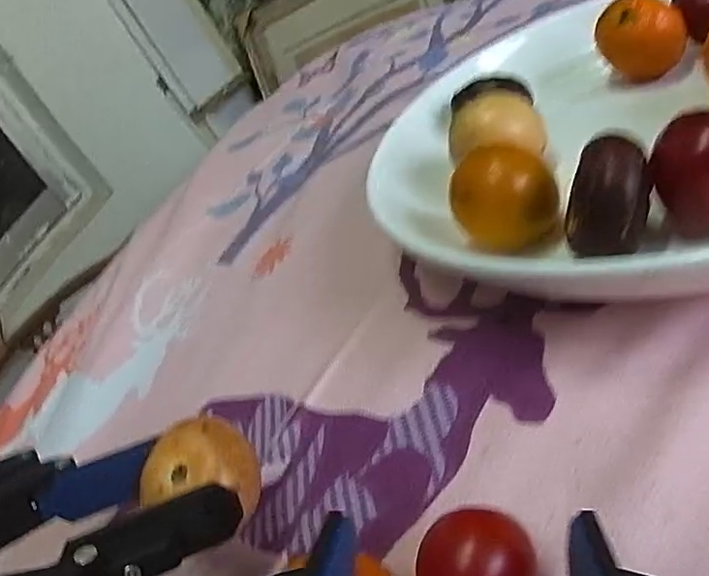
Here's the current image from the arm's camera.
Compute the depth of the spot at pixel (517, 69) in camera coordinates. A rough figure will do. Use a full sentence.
In camera coordinates, the spot at pixel (517, 69) has a depth of 0.31 metres.
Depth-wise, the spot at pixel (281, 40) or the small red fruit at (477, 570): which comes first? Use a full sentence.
Of the two, the spot at pixel (281, 40) and the small red fruit at (477, 570), the one nearest the camera is the small red fruit at (477, 570).
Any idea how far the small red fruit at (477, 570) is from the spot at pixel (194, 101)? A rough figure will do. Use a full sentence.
The 3D distance between the small red fruit at (477, 570) and the spot at pixel (194, 101) comes to 1.55 metres.
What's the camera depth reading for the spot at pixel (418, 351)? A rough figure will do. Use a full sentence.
The camera sees the spot at pixel (418, 351) at a depth of 0.21 metres.
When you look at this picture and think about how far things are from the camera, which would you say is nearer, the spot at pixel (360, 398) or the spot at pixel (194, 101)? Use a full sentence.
For the spot at pixel (360, 398) versus the spot at pixel (194, 101), closer to the camera is the spot at pixel (360, 398).
